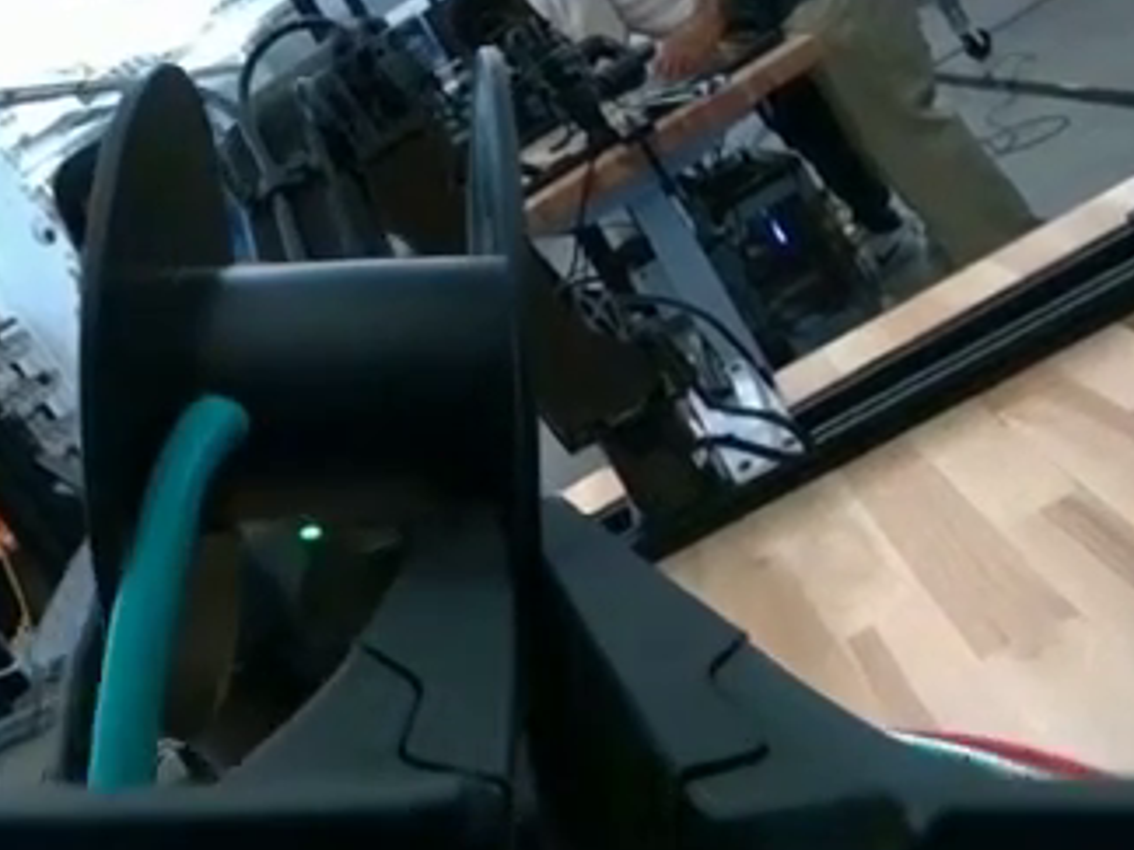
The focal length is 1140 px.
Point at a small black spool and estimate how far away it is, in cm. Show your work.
Pixel: (358, 348)
Edge pixels: (81, 336), (514, 316)
Apparent span = √((514 − 81)² + (336 − 316)²) = 433 px
Real span ≈ 4.1 cm
Depth = focal length × real span ÷ apparent span = 1140 × 4.1 ÷ 433 = 10.8 cm
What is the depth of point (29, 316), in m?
4.91
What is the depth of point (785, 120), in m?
2.55
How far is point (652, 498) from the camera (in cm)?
71.0
